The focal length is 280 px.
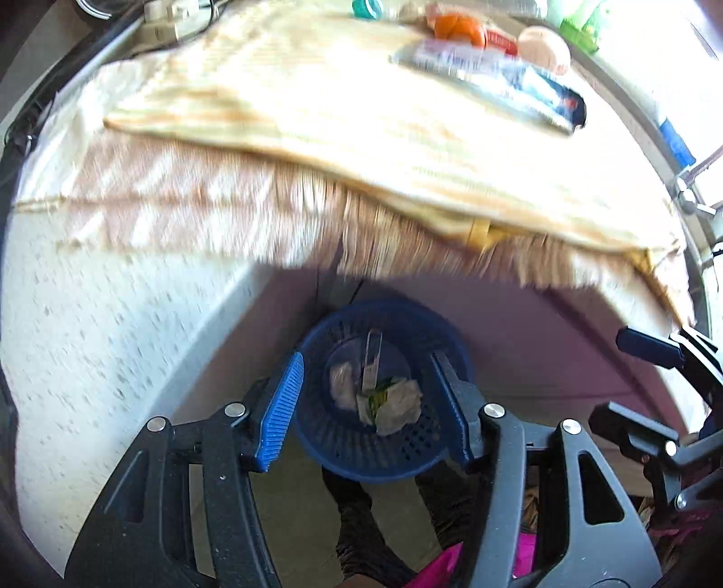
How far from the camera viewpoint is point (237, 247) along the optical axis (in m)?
0.103

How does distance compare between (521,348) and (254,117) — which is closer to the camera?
(254,117)

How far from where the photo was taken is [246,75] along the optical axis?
0.121 meters

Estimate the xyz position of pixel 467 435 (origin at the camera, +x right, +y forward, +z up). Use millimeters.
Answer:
(30, 67, -42)

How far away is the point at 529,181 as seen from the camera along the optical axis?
0.434ft

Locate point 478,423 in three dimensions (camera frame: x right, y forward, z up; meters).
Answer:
(0.034, 0.070, -0.040)

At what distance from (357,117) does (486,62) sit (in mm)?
134

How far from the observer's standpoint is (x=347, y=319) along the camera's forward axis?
15.72 inches

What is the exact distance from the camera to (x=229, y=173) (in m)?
0.108

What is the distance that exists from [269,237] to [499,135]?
147 millimetres

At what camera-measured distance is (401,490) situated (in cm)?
76.0

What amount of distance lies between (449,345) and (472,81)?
32.7cm

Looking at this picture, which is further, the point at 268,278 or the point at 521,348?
the point at 521,348

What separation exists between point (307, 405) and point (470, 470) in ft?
1.235

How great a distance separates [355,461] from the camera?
0.350 metres

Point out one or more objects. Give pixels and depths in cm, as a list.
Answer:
- milk carton [372,400]: 50.4 cm
- striped cloth [294,104]: 11.4 cm
- blue plastic basket [343,447]: 38.5 cm

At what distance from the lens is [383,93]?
13.0 centimetres

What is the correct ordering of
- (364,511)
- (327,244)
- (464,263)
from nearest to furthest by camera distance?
(327,244)
(464,263)
(364,511)
